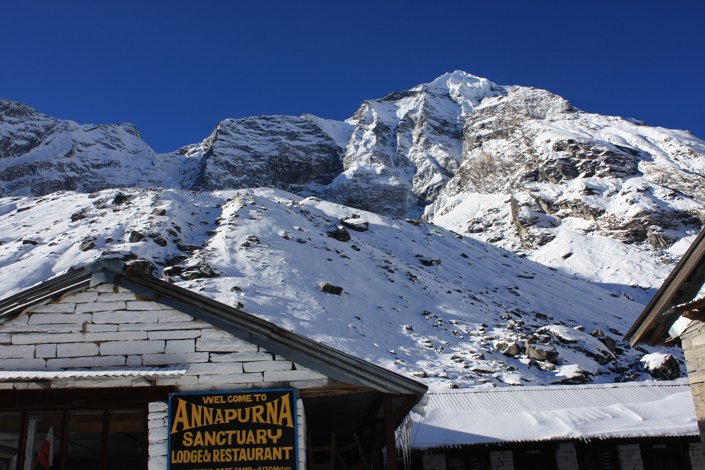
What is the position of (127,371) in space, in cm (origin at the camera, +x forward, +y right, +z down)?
(523, -279, 169)

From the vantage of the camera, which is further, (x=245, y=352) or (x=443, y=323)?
(x=443, y=323)

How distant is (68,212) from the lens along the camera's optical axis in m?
40.5

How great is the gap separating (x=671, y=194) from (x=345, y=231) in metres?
66.7

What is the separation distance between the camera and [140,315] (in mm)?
5836

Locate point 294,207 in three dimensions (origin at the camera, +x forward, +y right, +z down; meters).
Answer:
(48.28, -6.62, -3.10)

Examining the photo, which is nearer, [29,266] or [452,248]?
[29,266]

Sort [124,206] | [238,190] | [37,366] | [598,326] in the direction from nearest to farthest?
[37,366] < [598,326] < [124,206] < [238,190]

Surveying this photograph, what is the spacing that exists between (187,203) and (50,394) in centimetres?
4155

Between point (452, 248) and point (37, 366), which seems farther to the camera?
point (452, 248)

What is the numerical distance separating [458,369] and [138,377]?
16953 mm

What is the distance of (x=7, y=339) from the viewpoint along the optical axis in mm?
5602

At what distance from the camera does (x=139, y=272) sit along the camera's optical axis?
240 inches

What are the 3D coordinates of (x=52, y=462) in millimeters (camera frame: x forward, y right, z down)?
(5445, -3870, 2931)

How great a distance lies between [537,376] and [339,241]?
2223 cm

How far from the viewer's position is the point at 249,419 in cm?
547

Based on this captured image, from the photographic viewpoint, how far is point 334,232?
131ft

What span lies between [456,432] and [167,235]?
28.8 metres

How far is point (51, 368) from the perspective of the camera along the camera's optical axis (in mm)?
5566

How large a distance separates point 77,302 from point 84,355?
0.73 meters

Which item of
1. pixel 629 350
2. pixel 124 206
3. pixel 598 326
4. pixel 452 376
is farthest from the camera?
pixel 124 206

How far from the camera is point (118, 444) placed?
25.4ft

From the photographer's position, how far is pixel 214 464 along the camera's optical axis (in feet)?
17.5
